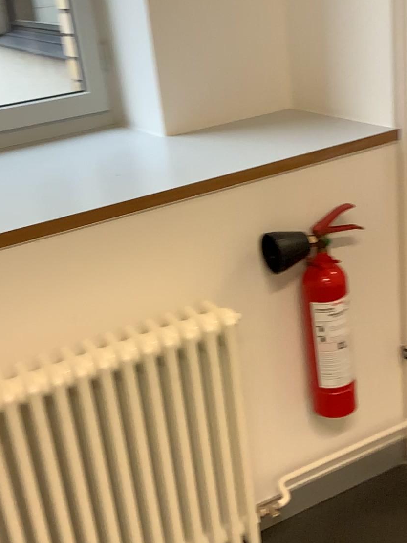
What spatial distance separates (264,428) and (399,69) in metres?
0.94

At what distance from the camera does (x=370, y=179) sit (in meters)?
1.88

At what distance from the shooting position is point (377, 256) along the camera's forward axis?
196 centimetres

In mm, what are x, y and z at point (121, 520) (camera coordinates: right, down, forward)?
(-174, 528, 1663)

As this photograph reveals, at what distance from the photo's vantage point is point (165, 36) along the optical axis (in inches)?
79.2

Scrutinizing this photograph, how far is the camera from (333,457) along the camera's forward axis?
210 cm

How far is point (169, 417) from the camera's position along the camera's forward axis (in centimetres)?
164

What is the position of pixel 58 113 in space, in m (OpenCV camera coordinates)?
(-0.41, -0.45, 2.23)

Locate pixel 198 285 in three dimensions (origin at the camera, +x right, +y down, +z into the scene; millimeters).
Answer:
(-11, 32, 1737)

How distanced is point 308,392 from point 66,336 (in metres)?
0.64

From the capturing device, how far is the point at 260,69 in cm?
217

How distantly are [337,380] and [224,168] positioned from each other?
0.59 m

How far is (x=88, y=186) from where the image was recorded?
1.70 meters

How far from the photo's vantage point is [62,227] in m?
1.54

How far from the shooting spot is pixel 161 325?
160 cm
